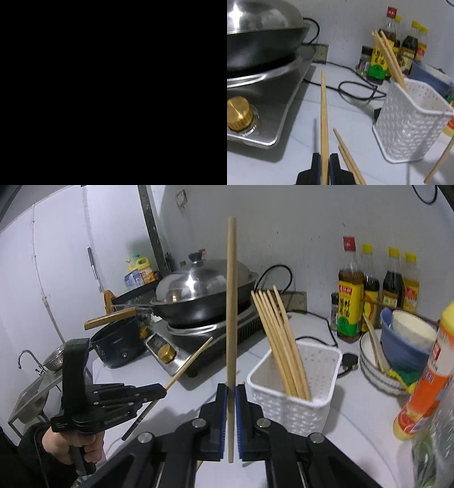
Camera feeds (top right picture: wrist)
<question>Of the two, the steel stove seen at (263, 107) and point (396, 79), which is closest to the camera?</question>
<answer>The steel stove seen at (263, 107)</answer>
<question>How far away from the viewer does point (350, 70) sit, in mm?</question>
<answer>591 mm</answer>
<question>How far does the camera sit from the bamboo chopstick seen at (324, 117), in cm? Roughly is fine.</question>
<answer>16 cm</answer>
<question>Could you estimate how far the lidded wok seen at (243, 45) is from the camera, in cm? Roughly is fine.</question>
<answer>19 cm</answer>
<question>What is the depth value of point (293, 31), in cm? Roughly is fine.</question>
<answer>25 cm</answer>
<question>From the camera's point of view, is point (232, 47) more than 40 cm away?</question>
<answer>No</answer>
